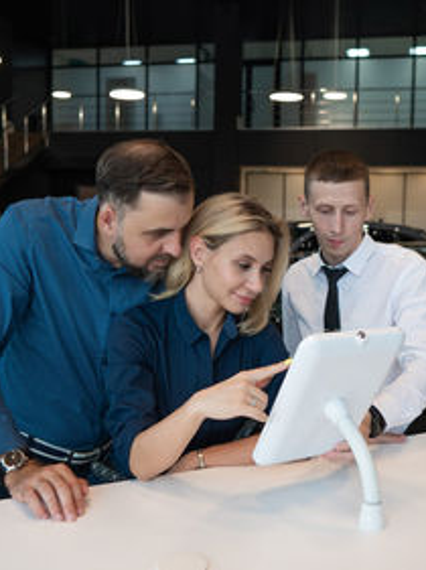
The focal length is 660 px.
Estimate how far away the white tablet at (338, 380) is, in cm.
130.5
